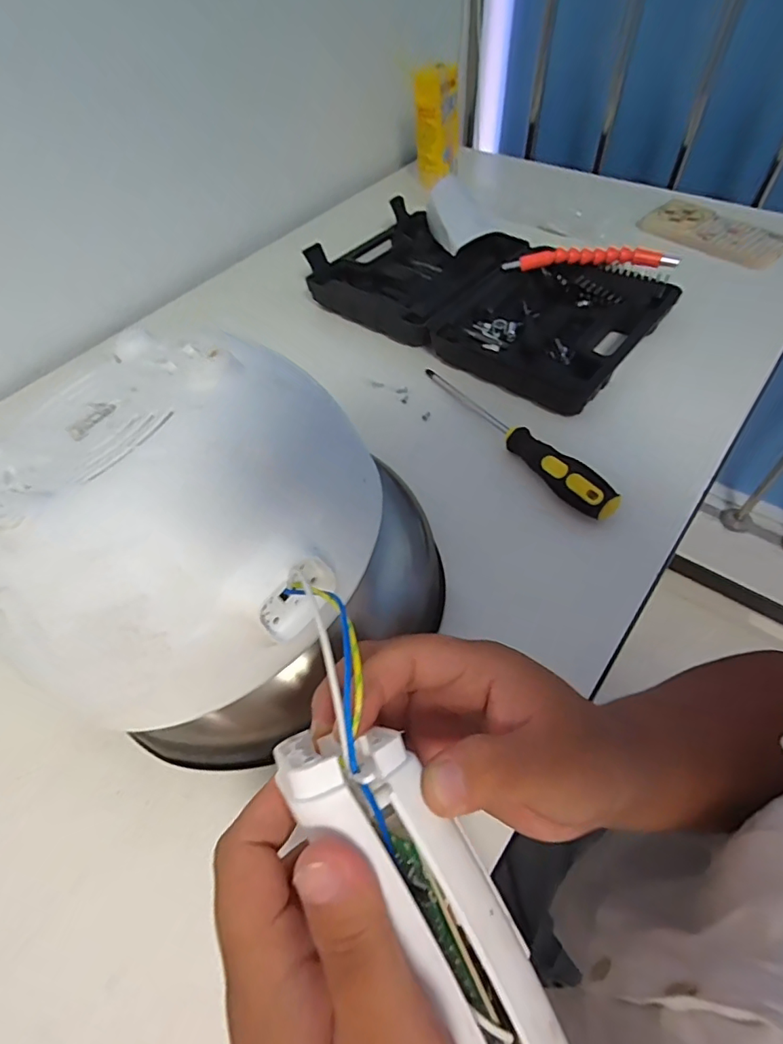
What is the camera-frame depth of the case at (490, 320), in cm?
53.5
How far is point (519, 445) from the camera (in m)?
0.408
